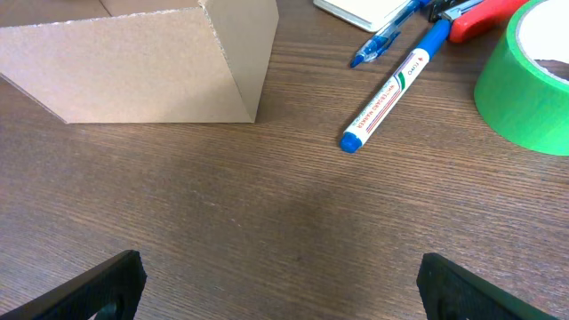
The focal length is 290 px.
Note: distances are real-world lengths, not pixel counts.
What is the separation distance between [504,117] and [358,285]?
5.49 inches

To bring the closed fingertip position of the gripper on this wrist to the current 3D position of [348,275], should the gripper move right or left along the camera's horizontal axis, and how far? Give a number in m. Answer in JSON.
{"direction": "right", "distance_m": 0.039}

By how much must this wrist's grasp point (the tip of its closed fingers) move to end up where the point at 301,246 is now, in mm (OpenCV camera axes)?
(13, 20, 86)

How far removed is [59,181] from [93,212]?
0.181ft

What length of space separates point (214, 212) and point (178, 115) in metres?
0.090

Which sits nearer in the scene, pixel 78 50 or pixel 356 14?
pixel 78 50

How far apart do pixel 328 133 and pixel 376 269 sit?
0.325 feet

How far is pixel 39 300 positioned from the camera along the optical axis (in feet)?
0.202

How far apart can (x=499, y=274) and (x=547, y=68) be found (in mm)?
158

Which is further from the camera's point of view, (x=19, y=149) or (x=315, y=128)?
(x=19, y=149)

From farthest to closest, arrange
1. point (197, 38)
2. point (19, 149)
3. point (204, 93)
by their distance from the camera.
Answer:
1. point (19, 149)
2. point (204, 93)
3. point (197, 38)

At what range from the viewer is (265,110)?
0.239 metres

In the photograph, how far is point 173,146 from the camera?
0.240 metres

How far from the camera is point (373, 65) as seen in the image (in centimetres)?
24.0

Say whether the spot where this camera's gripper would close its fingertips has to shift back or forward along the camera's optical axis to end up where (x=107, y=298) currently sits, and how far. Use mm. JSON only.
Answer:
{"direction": "back", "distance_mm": 19}

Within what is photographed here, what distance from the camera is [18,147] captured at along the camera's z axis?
0.278 meters

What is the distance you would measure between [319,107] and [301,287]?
5.24 inches

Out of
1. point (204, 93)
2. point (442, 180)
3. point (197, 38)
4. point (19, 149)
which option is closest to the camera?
point (197, 38)

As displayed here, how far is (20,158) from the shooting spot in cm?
26.9

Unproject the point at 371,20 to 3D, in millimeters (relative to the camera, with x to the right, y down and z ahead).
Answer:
(78, -121, 250)

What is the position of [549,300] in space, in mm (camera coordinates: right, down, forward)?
(134, 71, 144)

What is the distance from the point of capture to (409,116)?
21.0 centimetres

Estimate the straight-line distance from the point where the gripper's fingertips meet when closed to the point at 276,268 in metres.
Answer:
0.088

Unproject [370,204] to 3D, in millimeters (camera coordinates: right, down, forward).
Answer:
(57, 29, 184)

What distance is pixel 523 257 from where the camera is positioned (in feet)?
0.506

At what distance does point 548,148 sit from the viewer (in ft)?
0.573

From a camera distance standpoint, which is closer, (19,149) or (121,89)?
(121,89)
